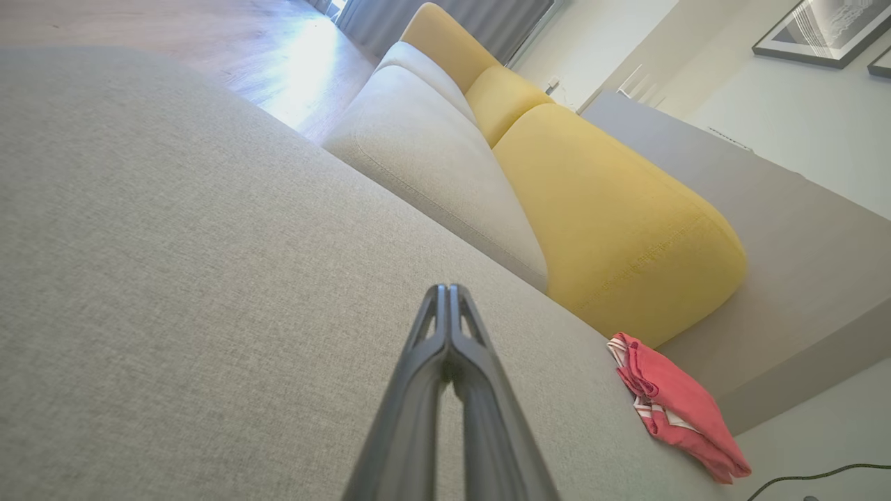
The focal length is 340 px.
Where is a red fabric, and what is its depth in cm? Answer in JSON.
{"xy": [660, 383], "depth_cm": 46.8}
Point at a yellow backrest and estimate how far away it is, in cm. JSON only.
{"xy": [642, 248], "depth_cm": 70.8}
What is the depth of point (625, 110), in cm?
150.9
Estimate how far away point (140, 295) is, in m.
0.163
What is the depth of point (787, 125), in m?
1.130
